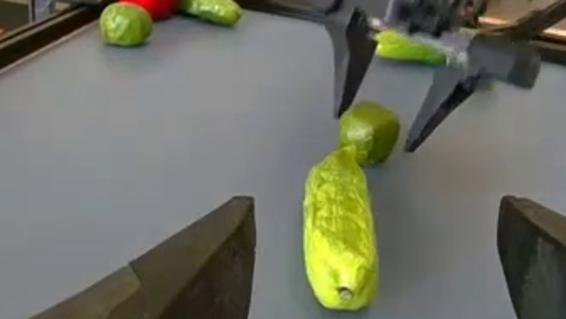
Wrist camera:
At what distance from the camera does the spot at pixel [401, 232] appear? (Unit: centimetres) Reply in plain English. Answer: Close to 35.4 centimetres.
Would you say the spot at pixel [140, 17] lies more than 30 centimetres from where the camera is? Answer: yes
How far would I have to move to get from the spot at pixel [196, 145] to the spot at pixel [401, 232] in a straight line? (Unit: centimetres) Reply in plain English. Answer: They're about 17.2 centimetres apart.
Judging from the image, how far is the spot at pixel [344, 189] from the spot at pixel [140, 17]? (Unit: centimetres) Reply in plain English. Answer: approx 37.5 centimetres
